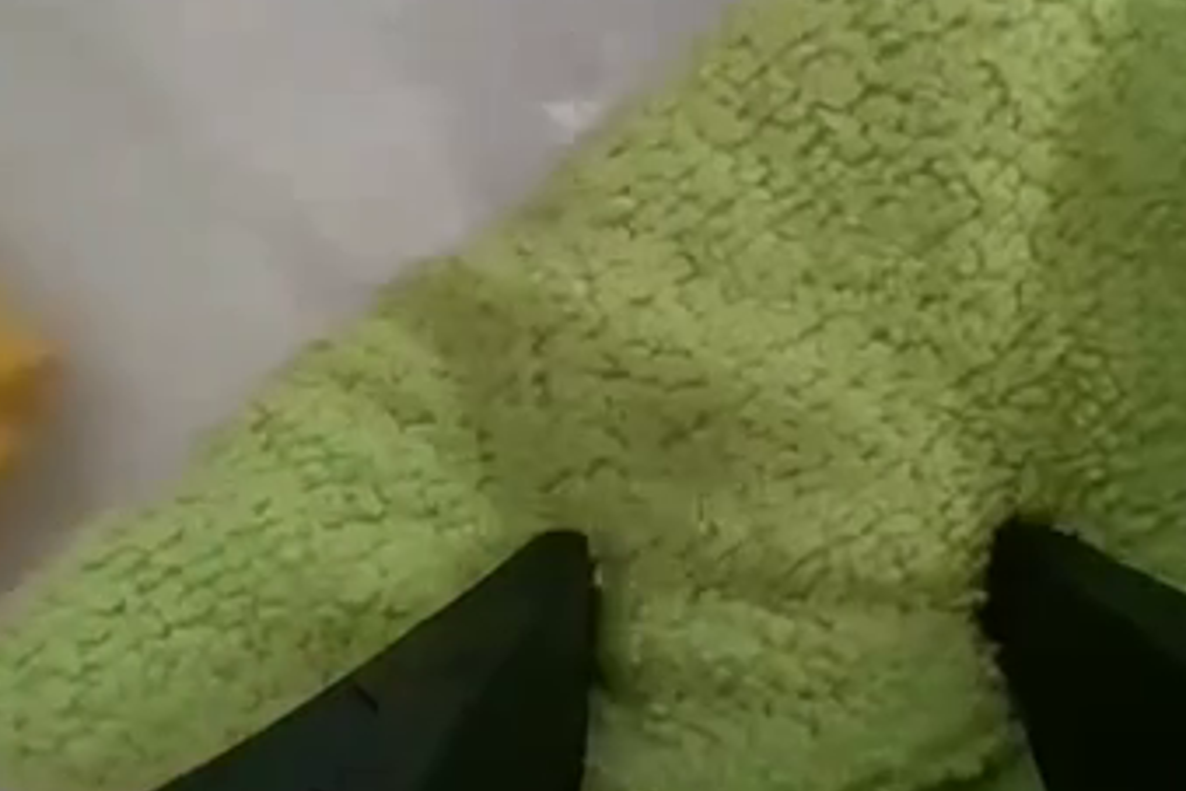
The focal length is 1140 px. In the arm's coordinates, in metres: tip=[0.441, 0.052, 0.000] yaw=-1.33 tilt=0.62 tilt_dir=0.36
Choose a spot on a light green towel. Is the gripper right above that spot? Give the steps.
Light green towel: at (967, 351)
Where the gripper would land: (809, 578)
Gap right in the image ≈ 0.015 m
Gap up in the image ≈ 0.020 m
Image right, in the arm's axes = (cos(yaw), sin(yaw)) = (cos(-1.33), sin(-1.33)) = (0.238, -0.971)
Image up, in the arm's axes = (-sin(yaw), cos(yaw)) = (0.971, 0.238)
Move = gap right * image right + gap up * image up = 0.015 * (0.238, -0.971) + 0.020 * (0.971, 0.238) = (0.023, -0.010) m
New position = tip + move = (0.441, 0.052) + (0.023, -0.010) = (0.464, 0.042) m
Length of the move = sqrt(0.023^2 + (-0.010)^2) = 0.025 m
Lined up (within 0.02 m)? 0.025 >= 0.02, so no
